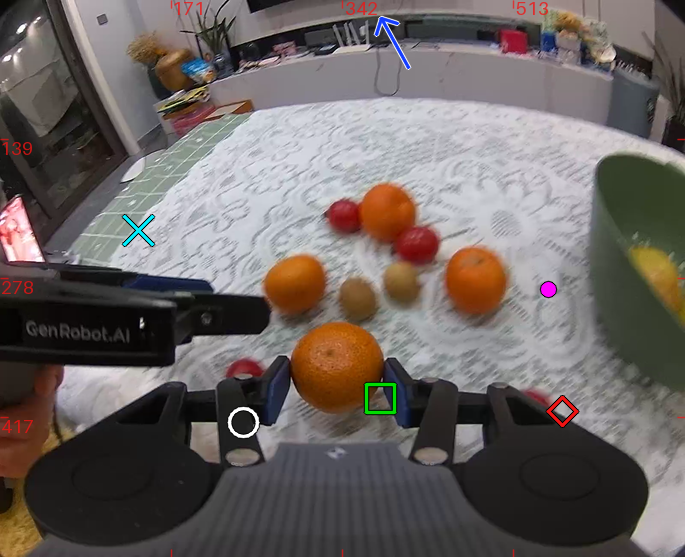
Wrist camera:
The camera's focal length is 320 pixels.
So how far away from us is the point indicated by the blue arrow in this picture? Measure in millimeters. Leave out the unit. 1317
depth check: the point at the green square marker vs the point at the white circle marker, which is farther point at the green square marker
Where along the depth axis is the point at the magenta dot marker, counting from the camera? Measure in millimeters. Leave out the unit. 202
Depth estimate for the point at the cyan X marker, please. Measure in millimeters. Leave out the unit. 382
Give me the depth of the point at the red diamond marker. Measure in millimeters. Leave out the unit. 148
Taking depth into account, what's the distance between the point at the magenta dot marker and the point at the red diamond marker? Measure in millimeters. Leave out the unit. 93
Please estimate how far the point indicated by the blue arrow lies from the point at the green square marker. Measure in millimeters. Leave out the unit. 1961
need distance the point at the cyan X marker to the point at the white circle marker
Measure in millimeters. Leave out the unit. 419
